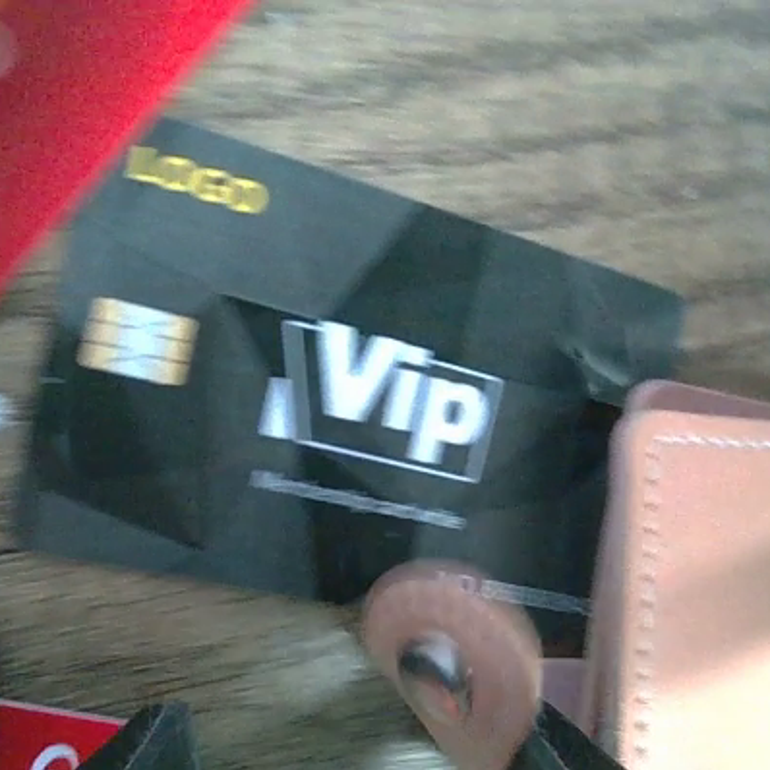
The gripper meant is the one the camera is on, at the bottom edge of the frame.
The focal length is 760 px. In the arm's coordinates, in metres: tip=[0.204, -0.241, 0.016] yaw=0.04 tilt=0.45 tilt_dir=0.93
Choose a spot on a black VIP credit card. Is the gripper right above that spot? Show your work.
Black VIP credit card: pixel (353, 397)
Spot straight below the gripper: (328, 720)
Offset right in the picture ≈ 0.004 m
Offset up in the picture ≈ 0.043 m
Picture right, in the arm's axes = (cos(yaw), sin(yaw)) = (cos(0.04), sin(0.04)) = (0.999, 0.040)
Picture up, in the arm's axes = (-sin(yaw), cos(yaw)) = (-0.040, 0.999)
Move = offset right × picture right + offset up × picture up = 0.004 × (0.999, 0.040) + 0.043 × (-0.040, 0.999) = (0.002, 0.043) m
Goal = tip + move = (0.204, -0.241) + (0.002, 0.043) = (0.206, -0.198) m
Length of the move = √(0.002² + 0.043²) = 0.043 m
Lined up (within 0.02 m)? 0.043 ≥ 0.02, so no
